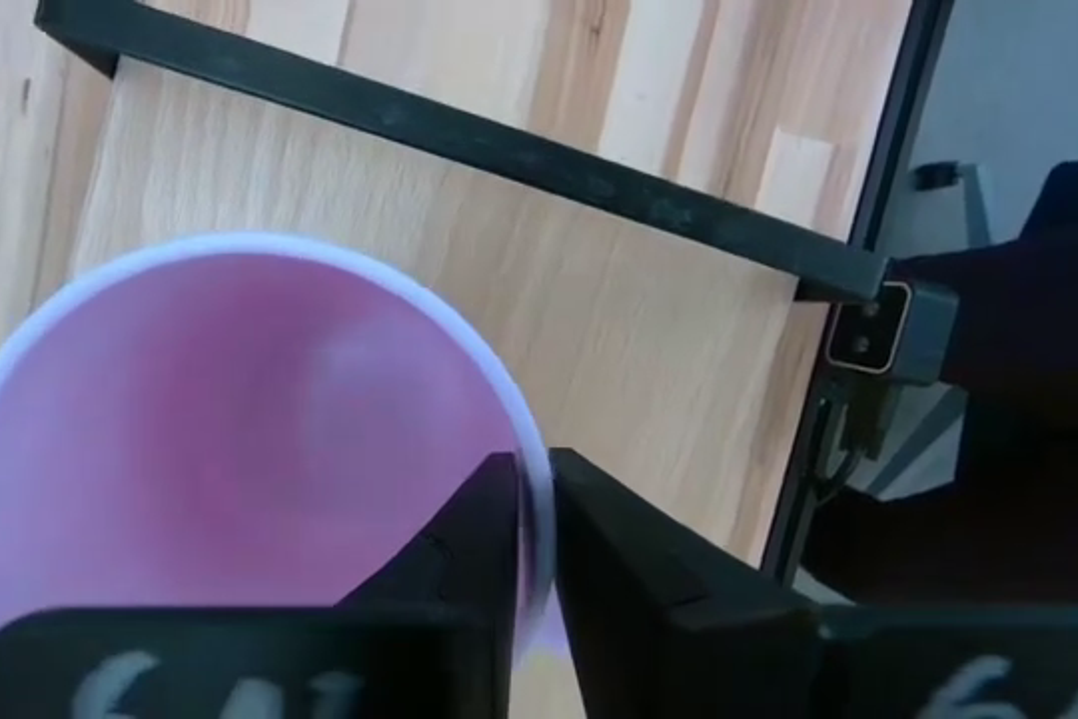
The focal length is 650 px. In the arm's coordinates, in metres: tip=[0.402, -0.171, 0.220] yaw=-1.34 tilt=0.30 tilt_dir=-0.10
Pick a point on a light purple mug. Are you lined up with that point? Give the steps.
Light purple mug: at (222, 460)
Where the gripper would land: (445, 376)
Gap right in the image: about -0.062 m
Gap up in the image: about -0.004 m
Image right, in the arm's axes = (cos(yaw), sin(yaw)) = (cos(-1.34), sin(-1.34)) = (0.229, -0.973)
Image up, in the arm's axes = (-sin(yaw), cos(yaw)) = (0.973, 0.229)
Move = gap right * image right + gap up * image up = -0.062 * (0.229, -0.973) + (-0.004) * (0.973, 0.229) = (-0.018, 0.059) m
Goal = tip + move = (0.402, -0.171) + (-0.018, 0.059) = (0.384, -0.112) m
Length of the move = sqrt((-0.018)^2 + 0.059^2) = 0.062 m
Lined up (within 0.02 m)? 0.062 >= 0.02, so no
